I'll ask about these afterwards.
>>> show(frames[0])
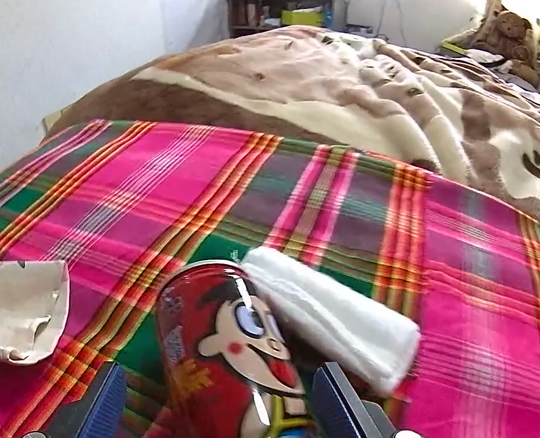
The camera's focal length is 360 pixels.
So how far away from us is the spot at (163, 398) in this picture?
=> Close to 14.6 cm.
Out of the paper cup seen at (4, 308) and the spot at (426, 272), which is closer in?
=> The closer one is the paper cup seen at (4, 308).
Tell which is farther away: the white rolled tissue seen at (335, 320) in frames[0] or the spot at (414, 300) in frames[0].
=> I think the spot at (414, 300) in frames[0].
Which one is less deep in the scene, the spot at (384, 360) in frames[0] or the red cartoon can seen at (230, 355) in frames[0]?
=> The red cartoon can seen at (230, 355) in frames[0] is nearer.
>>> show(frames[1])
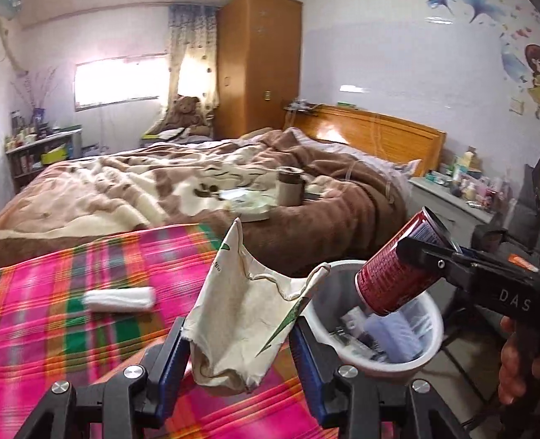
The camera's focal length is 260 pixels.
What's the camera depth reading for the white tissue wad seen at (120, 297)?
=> Somewhere near 28.1 cm.
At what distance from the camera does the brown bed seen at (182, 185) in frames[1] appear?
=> Close to 84.6 cm.
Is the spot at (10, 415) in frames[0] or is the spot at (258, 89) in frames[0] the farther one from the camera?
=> the spot at (258, 89) in frames[0]
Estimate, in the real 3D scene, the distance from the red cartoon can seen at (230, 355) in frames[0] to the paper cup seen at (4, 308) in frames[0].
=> I'd say 14.7 cm.
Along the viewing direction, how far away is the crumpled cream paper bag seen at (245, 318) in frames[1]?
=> Approximately 11.0 cm.
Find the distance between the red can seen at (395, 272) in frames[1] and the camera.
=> Around 17.0 cm.
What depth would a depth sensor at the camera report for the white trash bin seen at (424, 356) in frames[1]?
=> Depth: 26.0 cm.
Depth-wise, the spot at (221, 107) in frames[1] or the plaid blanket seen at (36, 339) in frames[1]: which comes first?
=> The plaid blanket seen at (36, 339) in frames[1], it seems.
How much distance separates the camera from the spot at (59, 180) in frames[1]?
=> It's roughly 90.7 cm from the lens.
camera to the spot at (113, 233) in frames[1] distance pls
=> Roughly 57.6 cm from the viewpoint.
